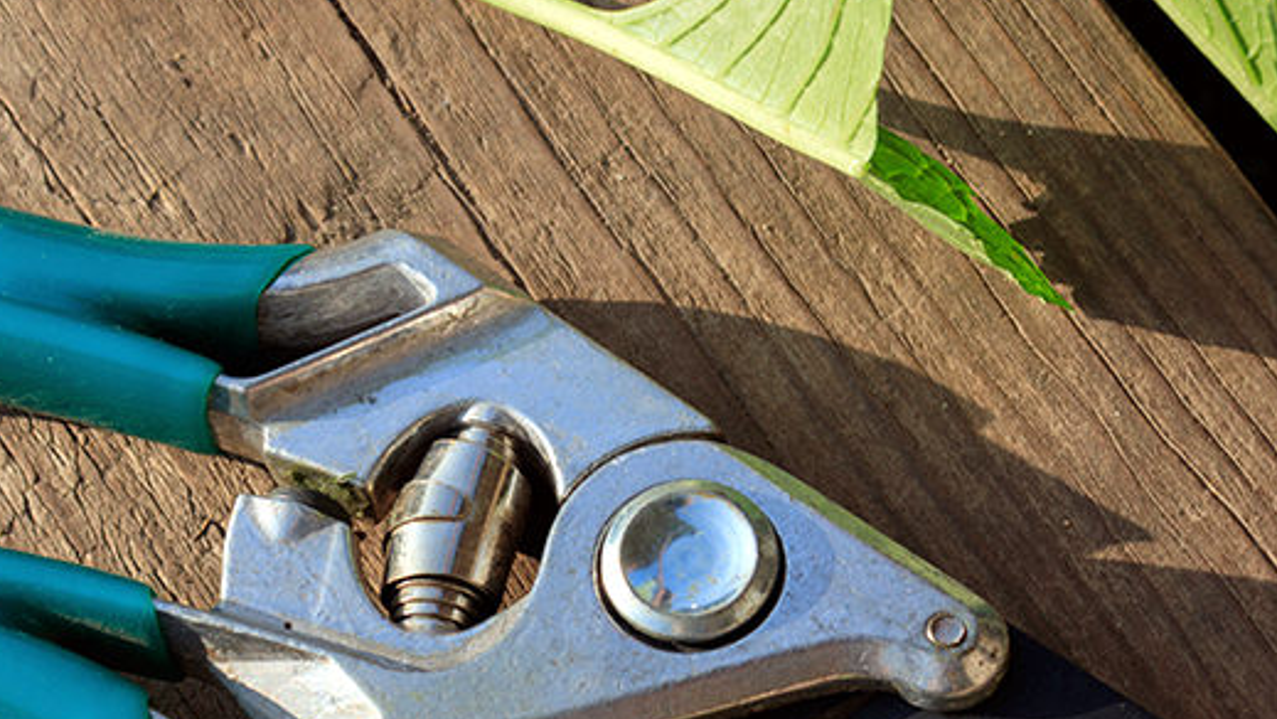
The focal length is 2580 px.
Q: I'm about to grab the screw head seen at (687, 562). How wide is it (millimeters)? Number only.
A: 14
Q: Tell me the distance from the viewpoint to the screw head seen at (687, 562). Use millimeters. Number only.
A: 196
